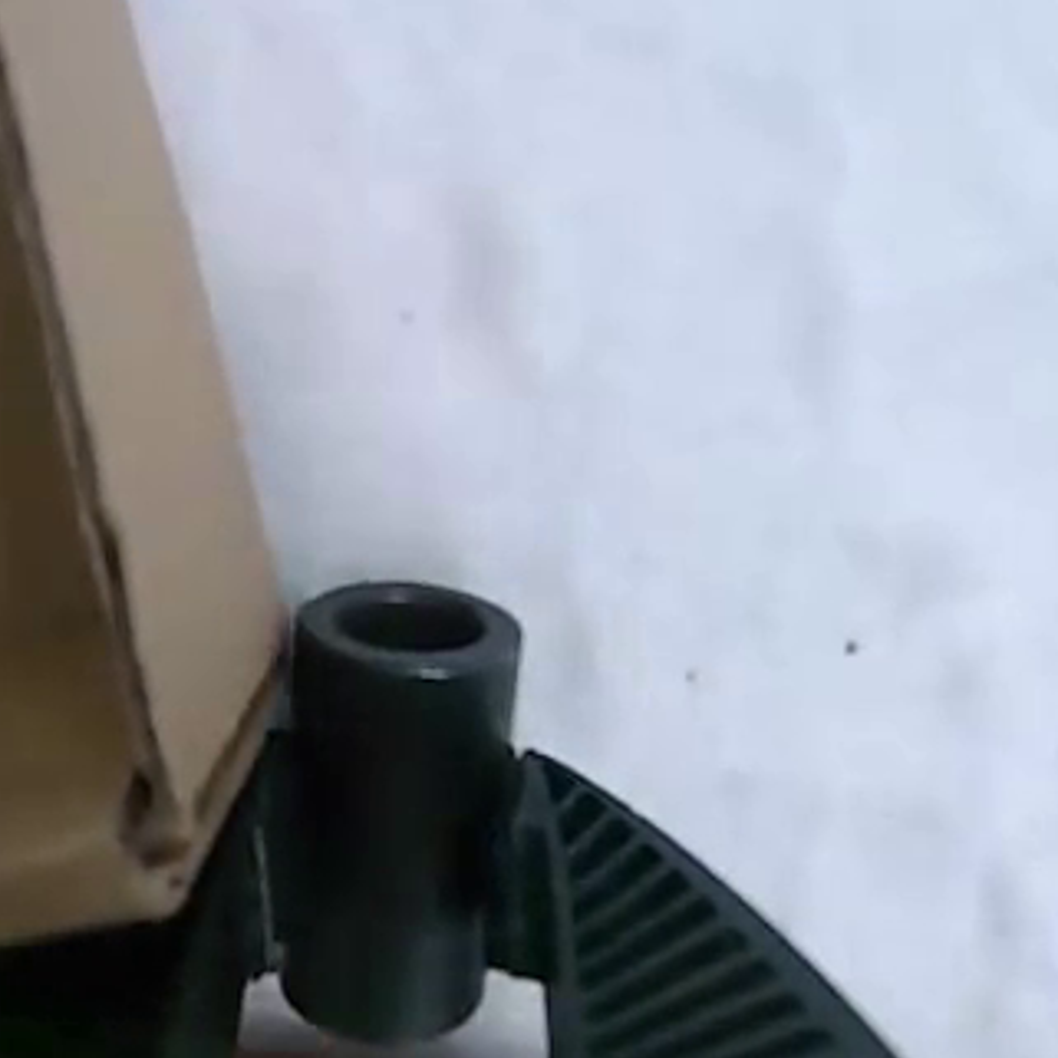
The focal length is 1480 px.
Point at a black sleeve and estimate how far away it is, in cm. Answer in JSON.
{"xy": [397, 799], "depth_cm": 11.4}
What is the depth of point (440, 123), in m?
0.112
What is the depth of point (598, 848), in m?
0.111
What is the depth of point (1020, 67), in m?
0.110
